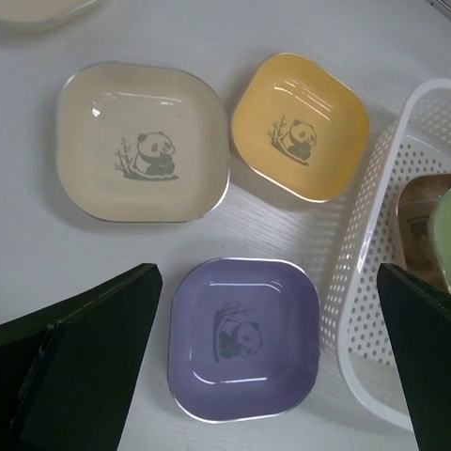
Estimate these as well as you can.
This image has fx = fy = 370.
### Does the yellow plate seen at (301,126) lie left or right of the jaws?
Right

### Sideways, where's the white perforated plastic bin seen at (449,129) compared to the fingertips?
Right 8.5 in

### Find: distance between gripper tips and the glossy lavender panda plate seen at (244,347).
9.4 in

### how far ahead along the gripper direction is the yellow plate seen at (301,126)
10.7 in

